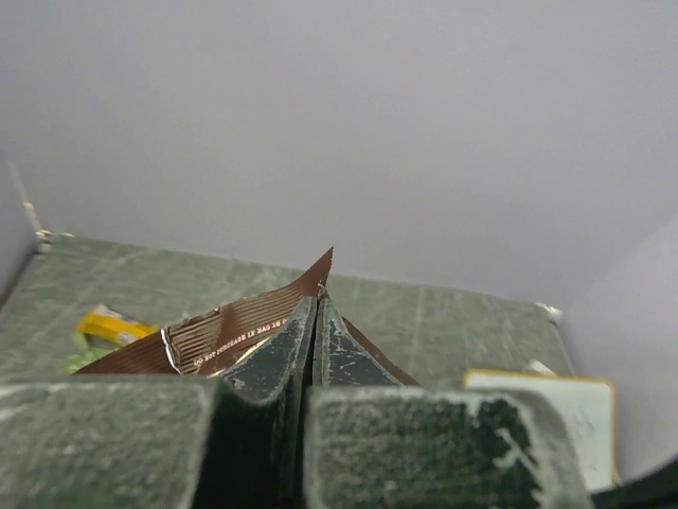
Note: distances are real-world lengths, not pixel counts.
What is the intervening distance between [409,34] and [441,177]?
254mm

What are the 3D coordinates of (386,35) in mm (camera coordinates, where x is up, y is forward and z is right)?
(298, 555, 65)

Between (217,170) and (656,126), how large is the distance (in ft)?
2.363

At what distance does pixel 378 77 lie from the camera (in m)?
0.598

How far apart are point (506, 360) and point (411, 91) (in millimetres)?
596

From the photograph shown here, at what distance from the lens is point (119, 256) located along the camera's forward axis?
818 millimetres

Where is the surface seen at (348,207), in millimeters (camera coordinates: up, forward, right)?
(94, 786, 20)

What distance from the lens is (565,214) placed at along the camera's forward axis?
797mm

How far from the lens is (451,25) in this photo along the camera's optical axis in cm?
54.6

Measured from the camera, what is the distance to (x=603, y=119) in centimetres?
64.3

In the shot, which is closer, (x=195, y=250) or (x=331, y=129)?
(x=331, y=129)

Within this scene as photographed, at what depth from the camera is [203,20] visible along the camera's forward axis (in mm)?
538

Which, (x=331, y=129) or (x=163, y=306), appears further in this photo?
(x=163, y=306)

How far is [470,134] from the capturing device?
2.185 ft

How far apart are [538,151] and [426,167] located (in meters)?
0.186

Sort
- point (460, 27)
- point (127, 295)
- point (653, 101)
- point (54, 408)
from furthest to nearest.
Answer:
point (127, 295) > point (653, 101) > point (460, 27) > point (54, 408)

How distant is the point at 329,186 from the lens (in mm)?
748

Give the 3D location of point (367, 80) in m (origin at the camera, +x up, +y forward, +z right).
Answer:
(0.257, 0.600, 0.043)

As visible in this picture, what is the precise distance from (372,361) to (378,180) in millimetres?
672

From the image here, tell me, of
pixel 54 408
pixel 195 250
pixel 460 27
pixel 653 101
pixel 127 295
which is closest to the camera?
pixel 54 408

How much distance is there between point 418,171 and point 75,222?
0.667 m

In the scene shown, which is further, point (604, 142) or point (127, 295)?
point (127, 295)

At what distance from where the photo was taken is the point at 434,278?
95.0 centimetres
